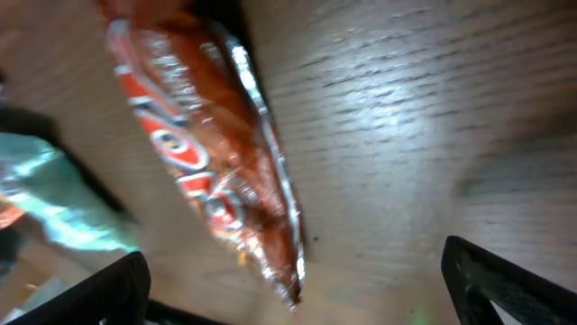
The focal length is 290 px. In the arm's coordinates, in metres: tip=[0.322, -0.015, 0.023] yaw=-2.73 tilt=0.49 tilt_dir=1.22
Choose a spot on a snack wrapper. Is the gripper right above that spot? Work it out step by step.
Snack wrapper: pixel (185, 73)
Spot straight below the gripper: (318, 185)
Gap right in the image ≈ -0.036 m
Gap up in the image ≈ 0.053 m
Image right, in the arm's axes = (cos(yaw), sin(yaw)) = (cos(-2.73), sin(-2.73)) = (-0.916, -0.400)
Image up, in the arm's axes = (-sin(yaw), cos(yaw)) = (0.400, -0.916)
Move = gap right · image right + gap up · image up = -0.036 · (-0.916, -0.400) + 0.053 · (0.400, -0.916) = (0.054, -0.034) m
Goal = tip + move = (0.322, -0.015) + (0.054, -0.034) = (0.376, -0.049) m
Length of the move = √(0.054² + (-0.034)²) = 0.064 m
Lined up (within 0.02 m)? 0.064 ≥ 0.02, so no
